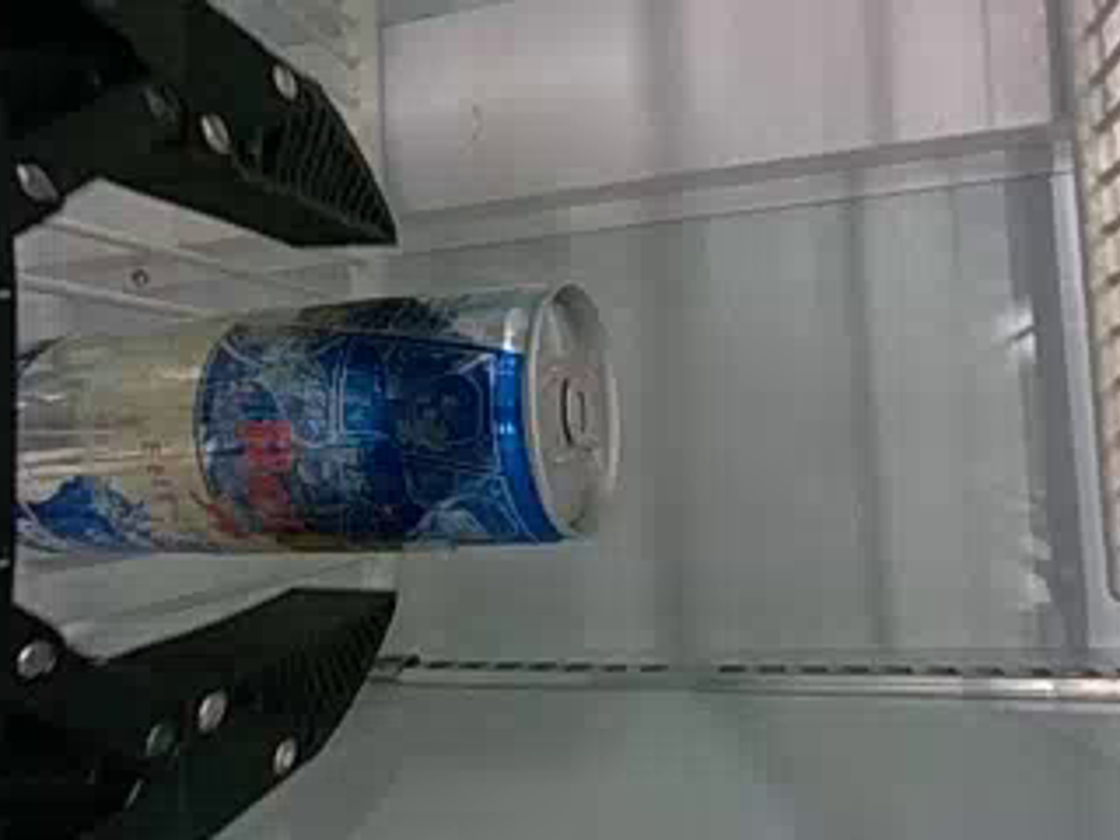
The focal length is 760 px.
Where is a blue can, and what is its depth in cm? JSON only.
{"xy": [397, 425], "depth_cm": 13.1}
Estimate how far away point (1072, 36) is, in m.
0.258
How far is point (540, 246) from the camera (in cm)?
31.5
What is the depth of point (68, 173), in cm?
9.9
